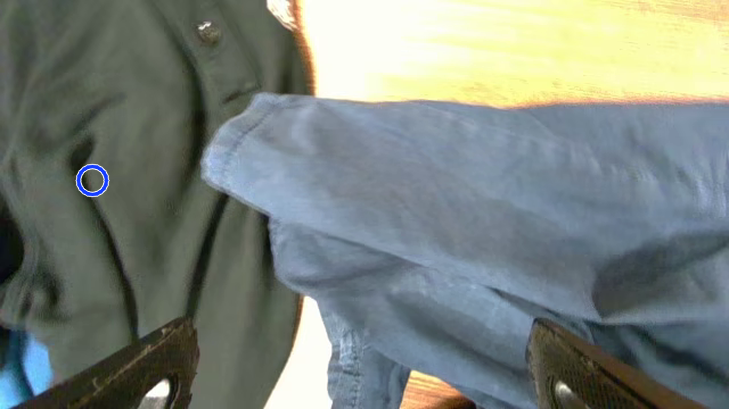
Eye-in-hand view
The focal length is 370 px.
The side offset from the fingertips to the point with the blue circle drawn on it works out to 15 cm left.
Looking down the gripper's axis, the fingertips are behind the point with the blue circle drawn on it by 12 cm.
